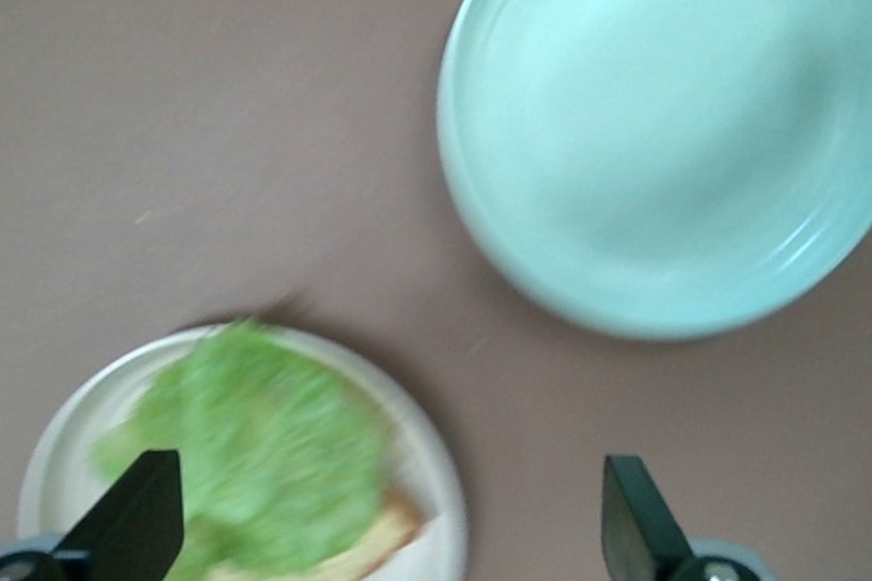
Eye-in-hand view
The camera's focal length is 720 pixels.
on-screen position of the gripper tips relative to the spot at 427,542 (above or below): above
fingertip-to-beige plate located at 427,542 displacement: right by 0.003 m; down by 0.116 m; forward by 0.159 m
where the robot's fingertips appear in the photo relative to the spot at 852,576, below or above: above
